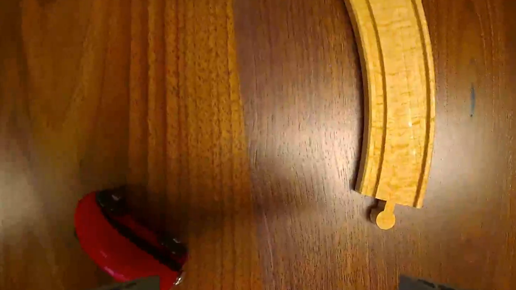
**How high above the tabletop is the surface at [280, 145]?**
0.0 cm.

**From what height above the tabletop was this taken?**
20.5 cm.

